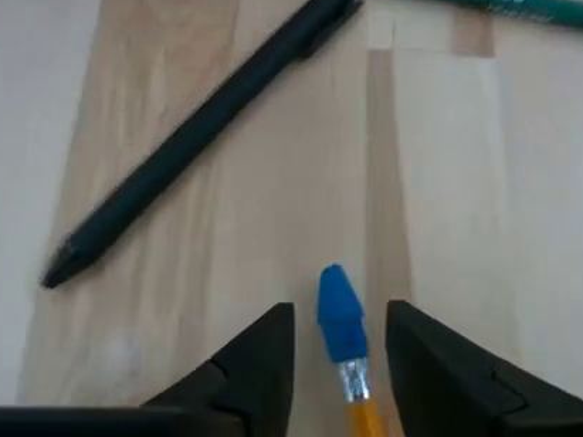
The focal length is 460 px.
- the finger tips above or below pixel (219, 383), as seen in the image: above
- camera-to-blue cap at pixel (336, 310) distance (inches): 5
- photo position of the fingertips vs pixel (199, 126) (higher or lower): lower
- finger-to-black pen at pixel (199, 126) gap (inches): 3
